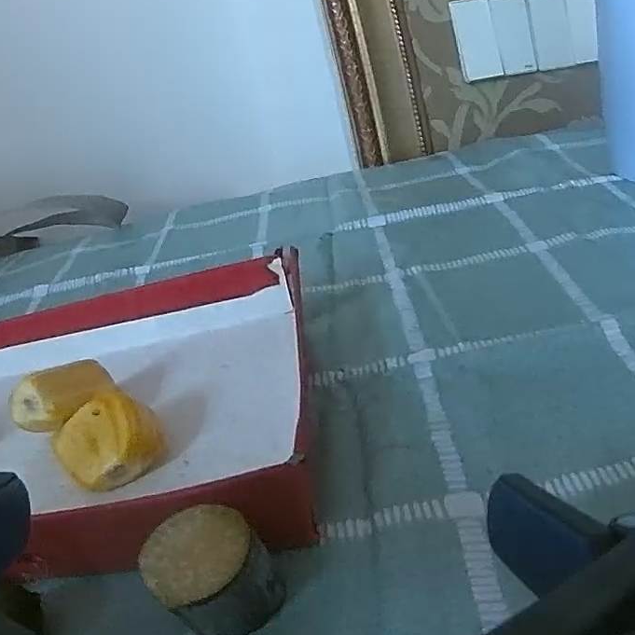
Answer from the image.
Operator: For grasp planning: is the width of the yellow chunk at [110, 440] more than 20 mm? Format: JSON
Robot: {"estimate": true}
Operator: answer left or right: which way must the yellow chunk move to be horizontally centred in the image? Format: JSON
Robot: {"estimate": "right"}
